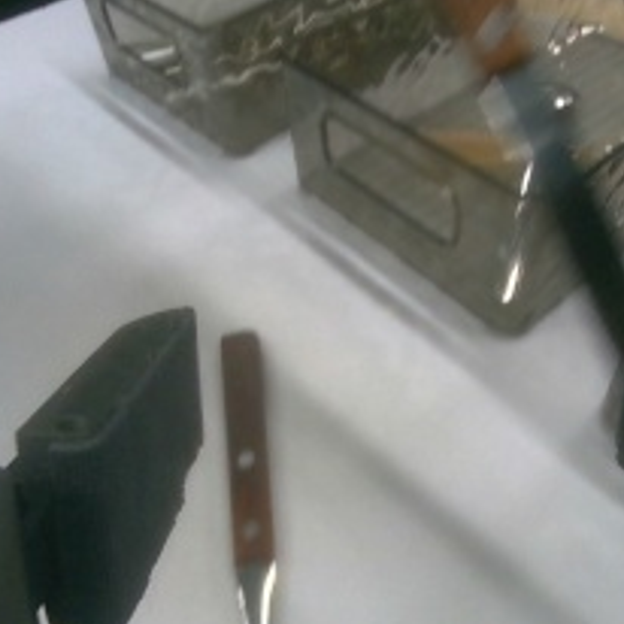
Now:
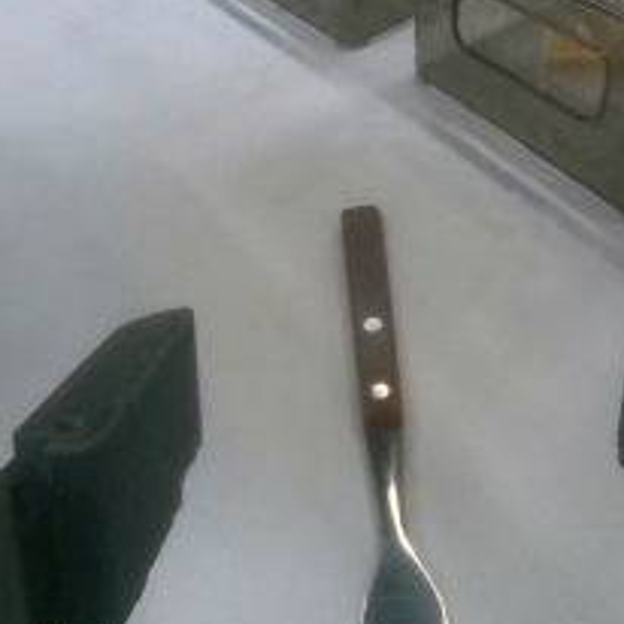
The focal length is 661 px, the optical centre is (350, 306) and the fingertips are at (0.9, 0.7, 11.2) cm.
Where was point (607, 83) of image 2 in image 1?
[457, 212]
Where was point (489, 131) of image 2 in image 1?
[366, 243]
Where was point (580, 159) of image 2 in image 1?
[446, 273]
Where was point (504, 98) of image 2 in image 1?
[374, 215]
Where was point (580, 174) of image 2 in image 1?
[448, 285]
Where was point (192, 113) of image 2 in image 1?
[80, 230]
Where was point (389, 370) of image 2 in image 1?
[260, 510]
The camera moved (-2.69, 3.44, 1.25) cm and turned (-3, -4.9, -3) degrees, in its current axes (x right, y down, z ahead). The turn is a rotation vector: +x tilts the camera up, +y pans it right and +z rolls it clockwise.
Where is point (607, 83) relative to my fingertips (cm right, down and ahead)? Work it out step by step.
Match in image 1: (457, 212)
Lens distortion: small
Without the rotation = (457, 212) rotated by (3, 4.9, 3) degrees = (523, 182)
Parallax in y = 182 - 83 = 99 px
Pixels from centre = 182 - 306 = -124 px
Depth = (focal length * move down - pixels from centre * move ahead) / parallax = (661 * 3.44 - (-124) * 1.25) / 99 = (2273.84 - (-155)) / 99 = 2428.84 / 99 = 24.5 cm
Right of the camera = (x - centre x) * depth / focal length = (607 - 350) * 24.5 / 661 = 9.5 cm
Down from the camera = (y - centre y) * depth / focal length = (83 - 306) * 24.5 / 661 = -8.3 cm
From the fingertips = (right, down, depth) - fingertips = (9.5, -8.3, 24.5) - (0.9, 0.7, 11.2) = (8.6, -9.0, 13.3) cm
Between the fingers? no
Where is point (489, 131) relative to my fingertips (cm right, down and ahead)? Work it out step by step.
Match in image 1: (366, 243)
Lens distortion: small
Without the rotation = (366, 243) rotated by (3, 4.9, 3) degrees = (427, 210)
Parallax in y = 210 - 131 = 79 px
Pixels from centre = 210 - 306 = -96 px
Depth = (focal length * move down - pixels from centre * move ahead) / parallax = (661 * 3.44 - (-96) * 1.25) / 79 = (2273.84 - (-120)) / 79 = 2393.84 / 79 = 30.3 cm
Right of the camera = (x - centre x) * depth / focal length = (489 - 350) * 30.3 / 661 = 6.4 cm
Down from the camera = (y - centre y) * depth / focal length = (131 - 306) * 30.3 / 661 = -8.0 cm
From the fingertips = (right, down, depth) - fingertips = (6.4, -8.0, 30.3) - (0.9, 0.7, 11.2) = (5.5, -8.7, 19.1) cm
Between the fingers? no
